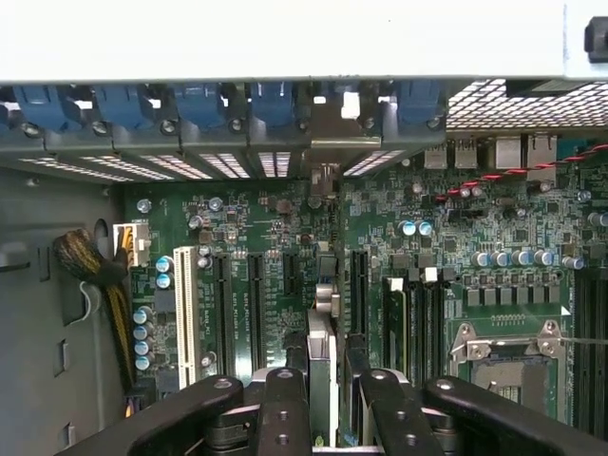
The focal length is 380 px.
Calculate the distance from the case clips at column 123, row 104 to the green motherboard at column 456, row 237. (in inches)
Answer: about 7.8 in
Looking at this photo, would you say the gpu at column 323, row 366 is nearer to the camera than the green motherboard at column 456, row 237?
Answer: yes
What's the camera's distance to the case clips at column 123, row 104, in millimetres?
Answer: about 100 mm
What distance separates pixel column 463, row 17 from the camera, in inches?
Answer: about 3.0 in
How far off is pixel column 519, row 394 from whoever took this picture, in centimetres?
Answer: about 23.6 cm
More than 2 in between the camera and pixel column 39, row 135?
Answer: yes
